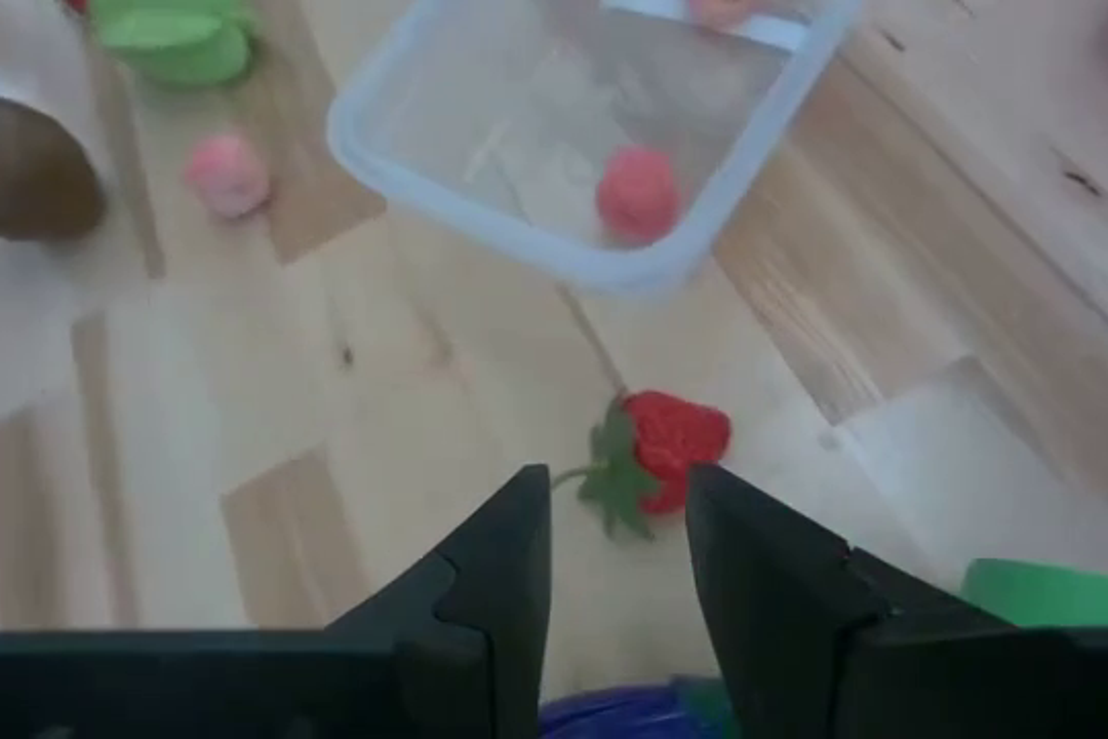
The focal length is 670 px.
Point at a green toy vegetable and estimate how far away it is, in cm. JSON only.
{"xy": [177, 40], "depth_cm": 26.5}
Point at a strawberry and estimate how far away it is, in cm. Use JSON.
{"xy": [661, 434], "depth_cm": 16.6}
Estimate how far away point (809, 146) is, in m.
0.22
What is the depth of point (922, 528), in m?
0.17
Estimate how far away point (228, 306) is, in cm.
24.6
